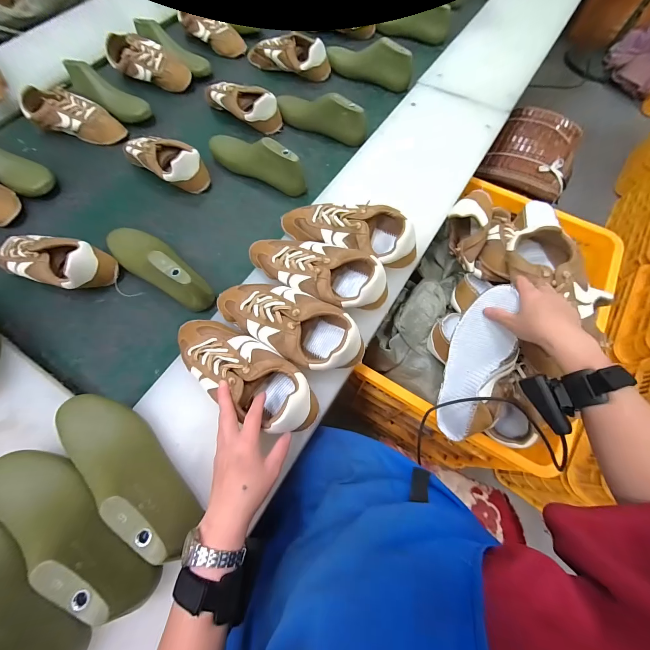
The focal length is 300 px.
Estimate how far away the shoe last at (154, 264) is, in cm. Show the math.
Edges: (107, 235), (215, 302)
True span across the line of sight ≈ 23.6 cm
Apparent span = sqrt((215 - 107)^2 + (302 - 235)^2) = 127 px
Distance from the camera = focal length * true span / apparent span = 300 * 23.6 / 127 = 55.7 cm
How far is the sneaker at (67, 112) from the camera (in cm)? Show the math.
Edges: (20, 100), (128, 131)
True span across the line of sight ≈ 28.3 cm
Apparent span = sqrt((128 - 20)^2 + (131 - 100)^2) = 112 px
Distance from the camera = focal length * true span / apparent span = 300 * 28.3 / 112 = 75.8 cm
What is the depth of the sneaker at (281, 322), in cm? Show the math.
Edges: (218, 297), (362, 354)
True span across the line of sight ≈ 23.6 cm
Apparent span = sqrt((362 - 218)^2 + (354 - 297)^2) = 155 px
Distance from the camera = focal length * true span / apparent span = 300 * 23.6 / 155 = 45.7 cm
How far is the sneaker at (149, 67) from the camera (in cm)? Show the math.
Edges: (105, 44), (192, 79)
True span across the line of sight ≈ 26.2 cm
Apparent span = sqrt((192 - 105)^2 + (79 - 44)^2) = 94 px
Distance from the camera = focal length * true span / apparent span = 300 * 26.2 / 94 = 83.6 cm
